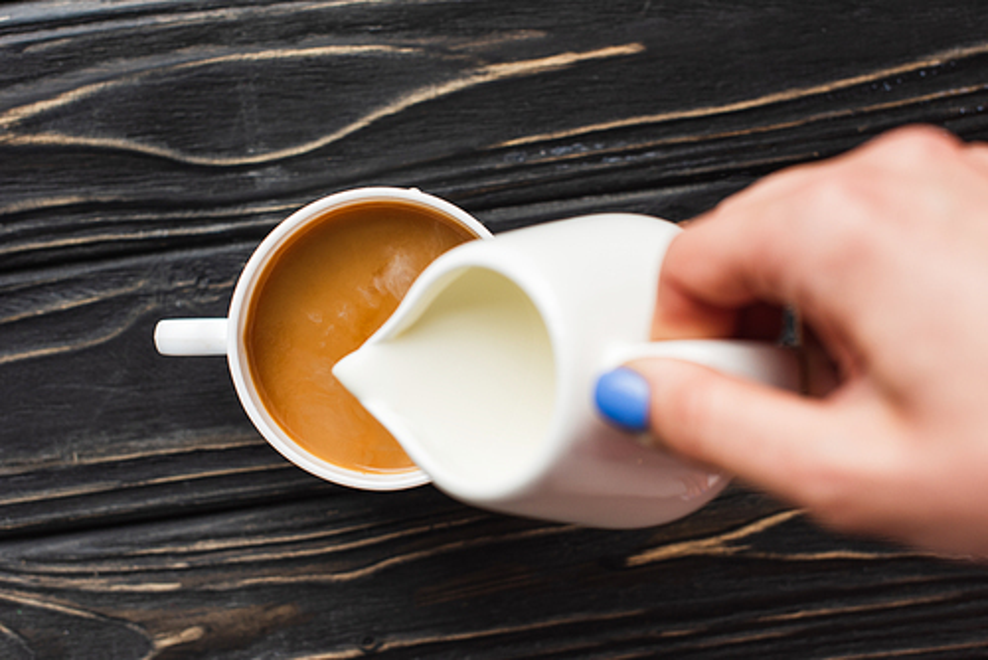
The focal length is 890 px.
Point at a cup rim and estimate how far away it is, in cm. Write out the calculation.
Location: (240, 325)
Opposite edges: (295, 463), (346, 190)
Size in pixels = sqrt((346 - 295)**2 + (463 - 190)**2) = 278 px
Actual size ~ 8.3 cm
Distance = focal length * actual size / size in pixels = 890 * 8.3 / 278 = 26.6 cm
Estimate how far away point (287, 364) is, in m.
0.286
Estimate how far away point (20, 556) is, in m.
0.319
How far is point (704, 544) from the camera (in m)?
0.312
